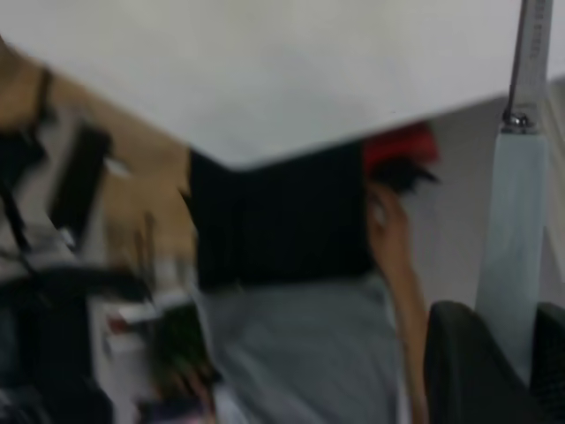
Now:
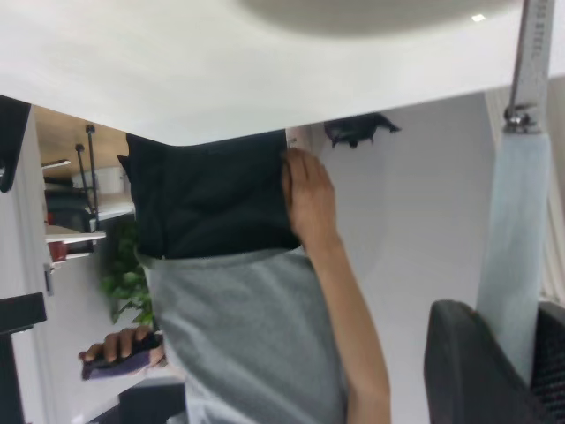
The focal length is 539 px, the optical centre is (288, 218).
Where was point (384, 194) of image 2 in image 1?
[430, 244]
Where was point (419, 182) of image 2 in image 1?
[464, 230]
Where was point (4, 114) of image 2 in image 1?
[78, 187]
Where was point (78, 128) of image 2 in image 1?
[139, 217]
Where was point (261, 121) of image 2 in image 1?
[303, 132]
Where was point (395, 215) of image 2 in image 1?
[442, 264]
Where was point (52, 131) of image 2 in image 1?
[116, 220]
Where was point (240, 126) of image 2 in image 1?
[285, 139]
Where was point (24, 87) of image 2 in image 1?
[112, 83]
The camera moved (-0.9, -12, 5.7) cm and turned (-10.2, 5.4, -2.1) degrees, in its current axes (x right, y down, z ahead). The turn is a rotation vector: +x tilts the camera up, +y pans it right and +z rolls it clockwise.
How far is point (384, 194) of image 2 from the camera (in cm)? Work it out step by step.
Same point in image 1: (430, 244)
Lens distortion: small
With the camera's turn undone = (430, 244) rotated by (10.2, -5.4, 2.1) degrees = (378, 152)
Parallax in y = 152 - 194 = -42 px
Pixels from centre = 152 - 218 = -66 px
Depth = (focal length * move down - pixels from centre * move ahead) / parallax = (539 * (-12) - (-66) * 5.7) / (-42) = (-6468 - (-376.2)) / (-42) = -6091.8 / (-42) = 145.0 cm
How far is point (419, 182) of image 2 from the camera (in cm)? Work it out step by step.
Same point in image 1: (464, 230)
Lens distortion: small
With the camera's turn undone = (464, 230) rotated by (10.2, -5.4, 2.1) degrees = (412, 140)
Parallax in y = 140 - 182 = -42 px
Pixels from centre = 140 - 218 = -78 px
Depth = (focal length * move down - pixels from centre * move ahead) / parallax = (539 * (-12) - (-78) * 5.7) / (-42) = (-6468 - (-444.6)) / (-42) = -6023.4 / (-42) = 143.4 cm
